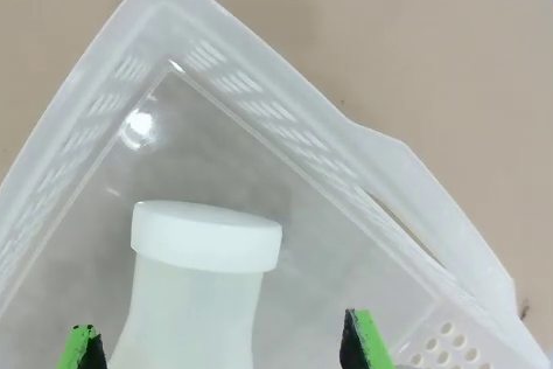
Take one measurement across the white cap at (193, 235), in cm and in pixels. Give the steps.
Physical size ≈ 4.7 cm
Opposite edges: (132, 227), (279, 248)
Apparent size = √((279 − 132)² + (248 − 227)²) = 148 px
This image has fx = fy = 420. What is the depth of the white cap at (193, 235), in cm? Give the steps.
Distance from the camera = focal length × physical size ÷ apparent size = 420 × 4.7 ÷ 148 = 13.3 cm
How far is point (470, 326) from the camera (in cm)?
18.5
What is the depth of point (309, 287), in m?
0.20
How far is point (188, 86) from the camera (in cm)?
15.5
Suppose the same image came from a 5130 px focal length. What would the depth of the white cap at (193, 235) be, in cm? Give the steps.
Distance from the camera = focal length × physical size ÷ apparent size = 5130 × 4.7 ÷ 148 = 162.9 cm
